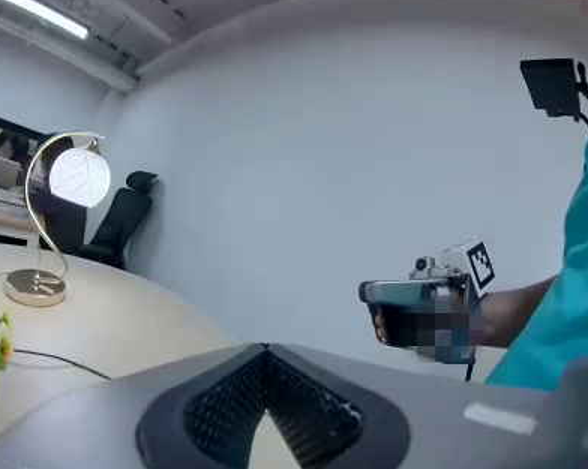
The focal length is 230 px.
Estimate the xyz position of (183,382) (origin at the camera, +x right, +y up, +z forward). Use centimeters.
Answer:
(-3.8, -5.4, 6.6)

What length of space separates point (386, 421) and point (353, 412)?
0.037 ft

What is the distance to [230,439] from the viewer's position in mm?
76

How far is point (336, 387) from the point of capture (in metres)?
0.072

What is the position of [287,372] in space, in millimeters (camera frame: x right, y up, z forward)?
(-2, -61, 91)

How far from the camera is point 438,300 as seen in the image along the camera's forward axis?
9.14 inches

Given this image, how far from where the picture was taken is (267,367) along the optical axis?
0.099 m

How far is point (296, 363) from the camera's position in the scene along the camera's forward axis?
0.296 feet

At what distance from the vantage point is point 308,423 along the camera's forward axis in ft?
0.256

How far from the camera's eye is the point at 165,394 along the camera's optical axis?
0.188ft

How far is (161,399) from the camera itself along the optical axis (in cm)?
5.5

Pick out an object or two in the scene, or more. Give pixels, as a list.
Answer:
- lit globe (80, 176)

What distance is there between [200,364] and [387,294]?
215 mm

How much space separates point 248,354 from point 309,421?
0.130ft
